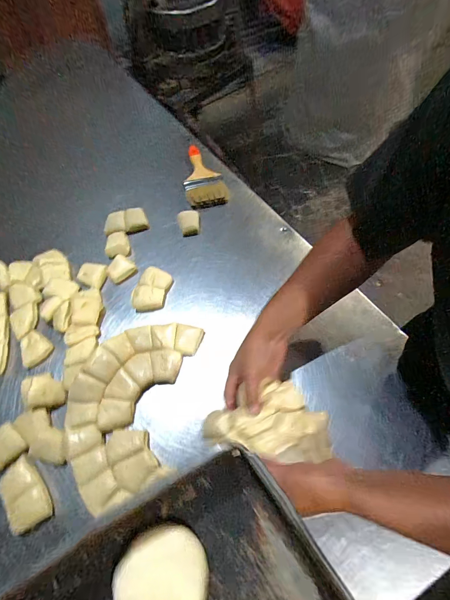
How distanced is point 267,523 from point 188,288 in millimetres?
445

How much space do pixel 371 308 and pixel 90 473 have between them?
554mm

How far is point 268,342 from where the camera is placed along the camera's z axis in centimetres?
45.2

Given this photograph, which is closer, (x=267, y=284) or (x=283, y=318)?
(x=283, y=318)

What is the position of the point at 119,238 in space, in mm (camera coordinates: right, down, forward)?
(-227, -132, 681)

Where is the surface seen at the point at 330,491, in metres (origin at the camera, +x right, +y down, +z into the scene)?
(0.118, 0.214, 0.334)

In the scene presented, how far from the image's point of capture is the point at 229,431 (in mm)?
440

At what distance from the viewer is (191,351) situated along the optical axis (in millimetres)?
553

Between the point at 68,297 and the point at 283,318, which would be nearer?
the point at 283,318

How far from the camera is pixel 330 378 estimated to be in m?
0.52

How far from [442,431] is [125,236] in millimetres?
690

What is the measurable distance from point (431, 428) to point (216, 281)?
1.477ft

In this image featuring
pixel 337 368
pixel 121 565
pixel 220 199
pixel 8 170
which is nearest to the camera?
pixel 121 565

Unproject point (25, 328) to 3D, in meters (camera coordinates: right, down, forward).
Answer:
(-0.383, 0.056, 0.607)

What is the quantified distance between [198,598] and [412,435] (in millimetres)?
401

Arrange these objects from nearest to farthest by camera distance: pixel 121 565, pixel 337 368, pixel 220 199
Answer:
pixel 121 565, pixel 337 368, pixel 220 199

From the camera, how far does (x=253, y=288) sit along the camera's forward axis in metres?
0.63

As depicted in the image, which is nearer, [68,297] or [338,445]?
[338,445]

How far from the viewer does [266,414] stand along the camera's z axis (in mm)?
437

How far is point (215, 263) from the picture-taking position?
0.65 metres

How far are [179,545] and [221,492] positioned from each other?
0.05m

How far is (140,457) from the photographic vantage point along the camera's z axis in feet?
1.54

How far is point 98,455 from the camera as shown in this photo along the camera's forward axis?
479 mm
